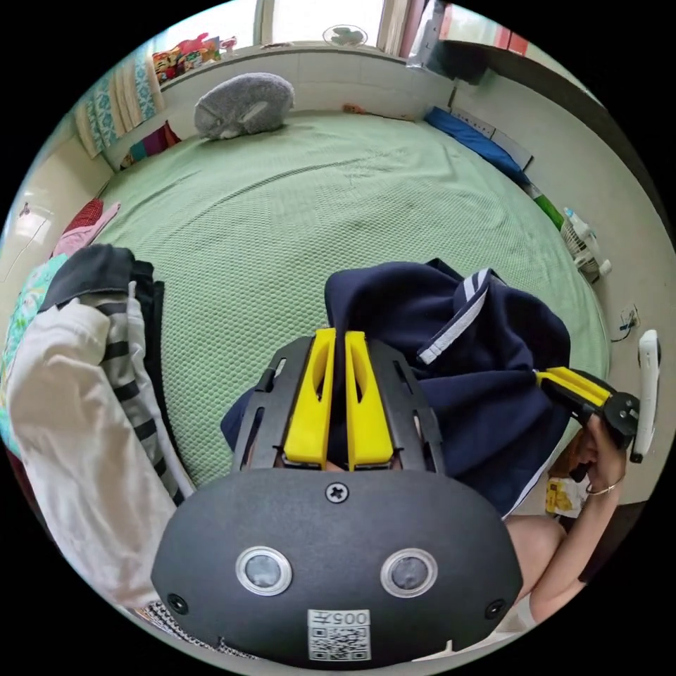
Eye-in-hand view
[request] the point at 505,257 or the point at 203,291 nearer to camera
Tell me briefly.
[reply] That would be the point at 203,291.
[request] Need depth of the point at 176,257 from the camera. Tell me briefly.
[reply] Estimated at 0.26 metres.
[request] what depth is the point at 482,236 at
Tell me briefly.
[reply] Looks like 0.33 metres.
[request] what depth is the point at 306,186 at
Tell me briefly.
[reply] The depth is 0.34 metres.
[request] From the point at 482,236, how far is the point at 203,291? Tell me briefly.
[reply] Somewhere around 0.54 metres.
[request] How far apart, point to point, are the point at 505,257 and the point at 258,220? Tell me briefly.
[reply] About 0.51 metres apart.
